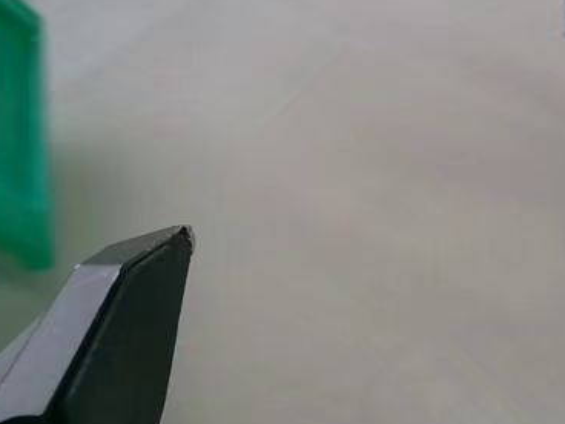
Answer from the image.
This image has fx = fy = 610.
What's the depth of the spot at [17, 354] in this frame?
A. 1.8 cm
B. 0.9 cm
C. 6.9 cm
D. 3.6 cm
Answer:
C
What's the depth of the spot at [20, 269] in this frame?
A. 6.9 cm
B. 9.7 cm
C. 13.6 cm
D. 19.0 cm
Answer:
D
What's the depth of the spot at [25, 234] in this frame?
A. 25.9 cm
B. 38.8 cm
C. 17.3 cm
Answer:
C
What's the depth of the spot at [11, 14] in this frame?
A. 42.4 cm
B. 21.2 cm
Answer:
B
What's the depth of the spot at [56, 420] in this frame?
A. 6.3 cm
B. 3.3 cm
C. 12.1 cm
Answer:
A
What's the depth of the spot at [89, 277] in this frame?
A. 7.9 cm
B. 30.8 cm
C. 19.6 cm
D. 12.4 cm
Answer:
A
